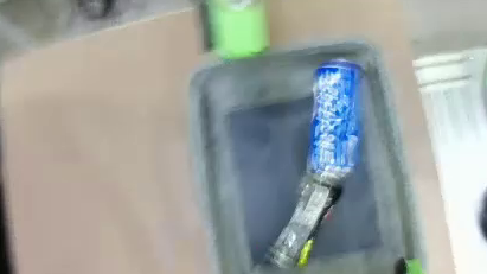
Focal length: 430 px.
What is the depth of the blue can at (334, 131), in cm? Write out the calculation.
Actual size ≈ 14.2 cm
Endpoints: (331, 180), (340, 60)
Size in pixels = √((340 - 331)² + (180 - 60)²) = 120 px
Depth = focal length · actual size / size in pixels = 430 · 14.2 / 120 = 50.9 cm
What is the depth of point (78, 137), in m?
0.562
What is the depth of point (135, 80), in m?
0.562
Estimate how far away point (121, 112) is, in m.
0.559
